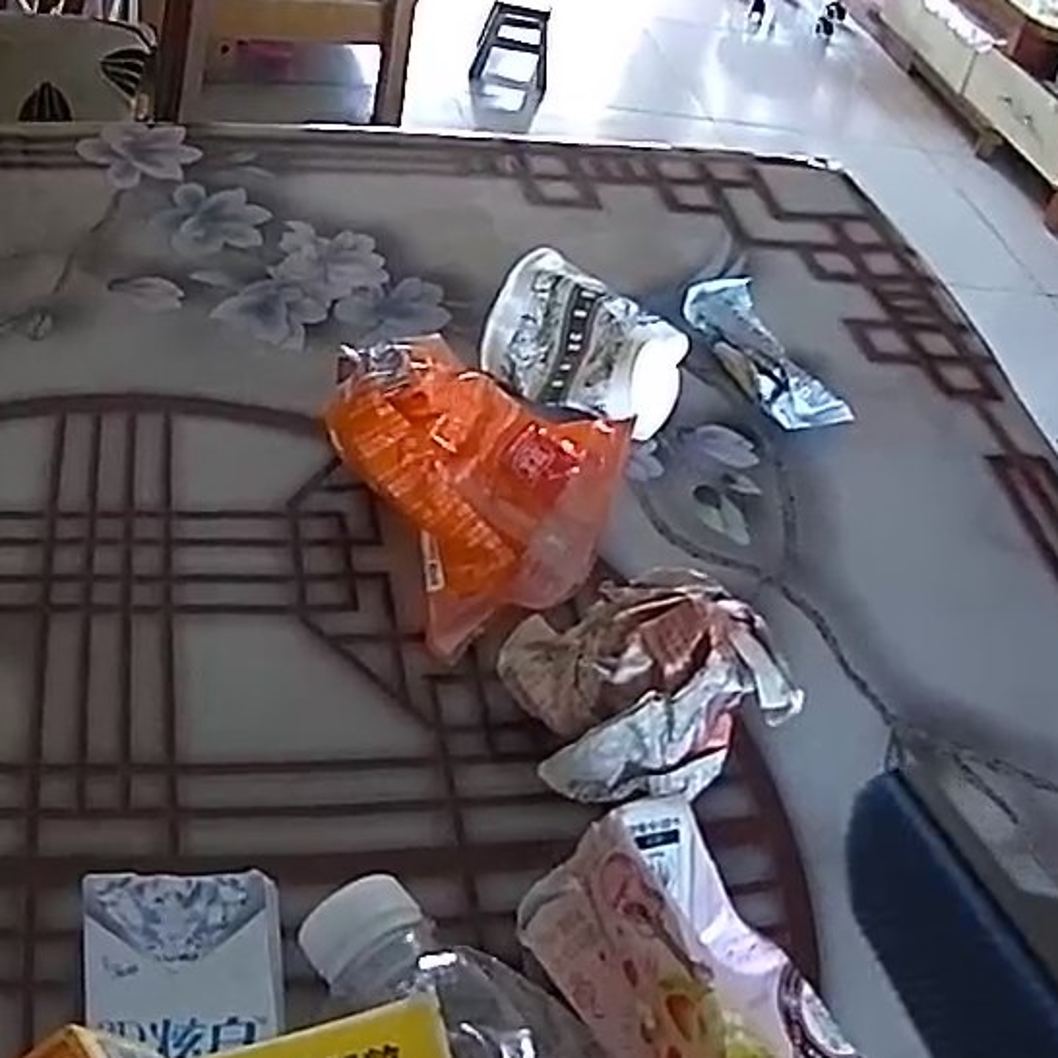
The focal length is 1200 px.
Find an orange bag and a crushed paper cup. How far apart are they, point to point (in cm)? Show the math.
Orange bag: pixel (491, 487), depth ≈ 42.8 cm
Crushed paper cup: pixel (578, 351), depth ≈ 49.9 cm
Gap in the image plane ≈ 7.1 cm
Depth gap = 49.9 - 42.8 = 7.1 cm
Distance = √(gap in the image plane² + depth gap²) = √(7.1² + 7.1²) = 10.0 cm
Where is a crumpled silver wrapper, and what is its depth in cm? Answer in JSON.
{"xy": [636, 671], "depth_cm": 34.9}
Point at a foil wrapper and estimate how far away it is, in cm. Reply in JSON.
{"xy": [762, 351], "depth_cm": 53.1}
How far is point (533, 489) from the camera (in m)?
0.434
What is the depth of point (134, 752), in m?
0.369
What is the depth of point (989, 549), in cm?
48.0
